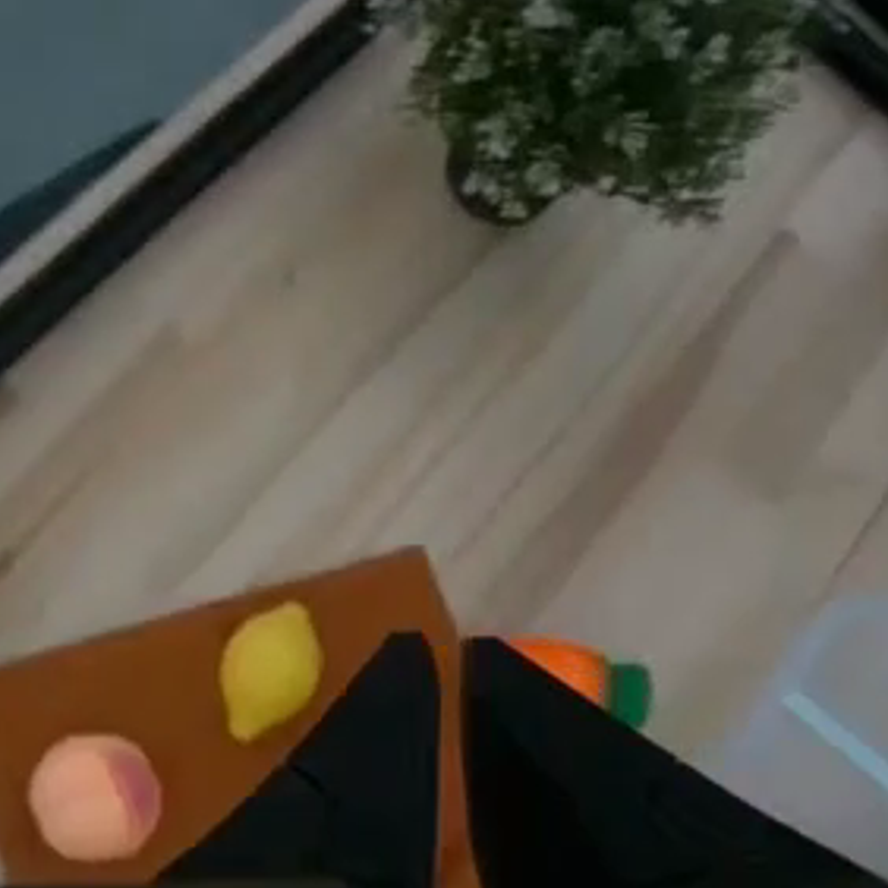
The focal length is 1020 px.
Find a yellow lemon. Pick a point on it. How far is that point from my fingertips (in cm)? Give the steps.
Where the fingertips would meet: at (447, 695), depth: about 11.0 cm
Yellow lemon: at (272, 659), depth: about 44.4 cm
Forward = object depth - fingertip depth = 44.4 - 11.0 = 33.4 cm
Right of the fingertips: about -4.5 cm
Down from the fingertips: about 4.3 cm
Total distance = sqrt(forward^2 + right^2 + down^2) = sqrt(33.4^2 + (-4.5)^2 + 4.3^2) = 34.0 cm
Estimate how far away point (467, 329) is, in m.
0.547
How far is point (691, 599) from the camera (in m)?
0.531
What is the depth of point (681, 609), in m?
0.529
